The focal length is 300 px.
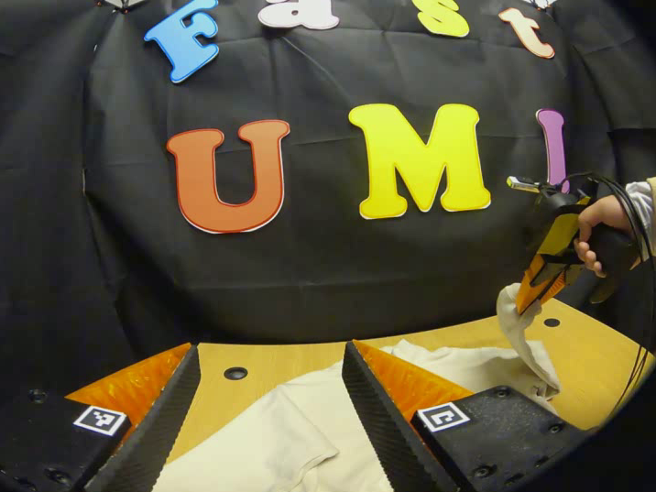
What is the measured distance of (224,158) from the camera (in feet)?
2.15

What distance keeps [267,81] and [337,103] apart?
0.641 ft

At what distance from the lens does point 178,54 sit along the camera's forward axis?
57.5 cm

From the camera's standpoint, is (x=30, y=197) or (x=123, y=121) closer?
(x=30, y=197)

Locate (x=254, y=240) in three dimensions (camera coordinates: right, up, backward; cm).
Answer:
(-17.7, 1.4, -69.0)

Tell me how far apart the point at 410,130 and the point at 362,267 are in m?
0.39

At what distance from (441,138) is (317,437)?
73.7 centimetres

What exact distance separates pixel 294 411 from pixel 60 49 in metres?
1.20

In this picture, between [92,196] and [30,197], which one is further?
[92,196]

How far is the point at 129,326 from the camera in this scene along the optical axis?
2.324 ft

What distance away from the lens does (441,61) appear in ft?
2.01

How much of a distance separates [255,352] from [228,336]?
0.10m

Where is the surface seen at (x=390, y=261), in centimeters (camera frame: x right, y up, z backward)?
(15.3, -4.4, -69.9)

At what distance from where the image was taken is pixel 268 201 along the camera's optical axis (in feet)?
2.21

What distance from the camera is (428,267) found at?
70.5cm

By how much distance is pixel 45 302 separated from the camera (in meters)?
0.47

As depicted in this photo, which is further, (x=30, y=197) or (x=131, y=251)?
(x=131, y=251)

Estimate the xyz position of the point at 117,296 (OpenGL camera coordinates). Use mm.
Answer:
(-597, -182, -679)

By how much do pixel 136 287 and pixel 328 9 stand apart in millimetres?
1076

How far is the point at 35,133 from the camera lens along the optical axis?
40.1 centimetres

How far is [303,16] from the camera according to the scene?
571 mm
